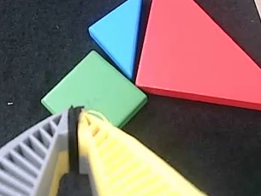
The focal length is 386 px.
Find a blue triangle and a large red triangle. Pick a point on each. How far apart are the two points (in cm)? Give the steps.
Blue triangle: pixel (121, 31), depth ≈ 17.9 cm
Large red triangle: pixel (195, 58), depth ≈ 16.8 cm
Offset across the image ≈ 3.4 cm
Depth offset = 17.9 − 16.8 = 1.1 cm
Distance = √(offset across the image² + depth offset²) = √(3.4² + 1.1²) = 3.6 cm
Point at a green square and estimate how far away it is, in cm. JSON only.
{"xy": [95, 91], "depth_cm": 17.0}
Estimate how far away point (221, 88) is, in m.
0.160
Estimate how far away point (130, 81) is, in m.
0.177
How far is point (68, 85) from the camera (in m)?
0.173
